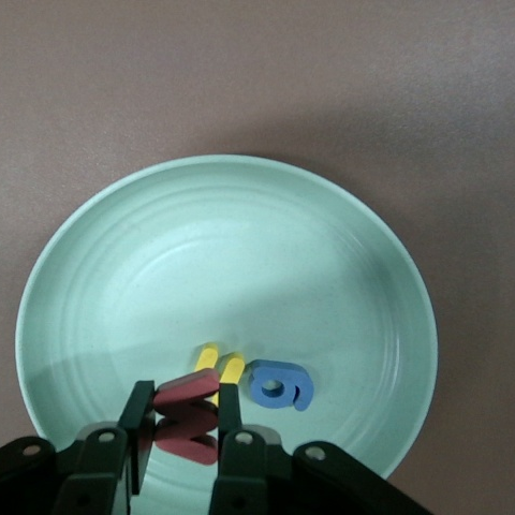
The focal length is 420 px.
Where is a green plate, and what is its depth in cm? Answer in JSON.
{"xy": [243, 252], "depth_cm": 20.7}
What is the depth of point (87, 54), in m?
0.194
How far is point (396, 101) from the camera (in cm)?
19.3
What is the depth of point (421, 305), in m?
0.185
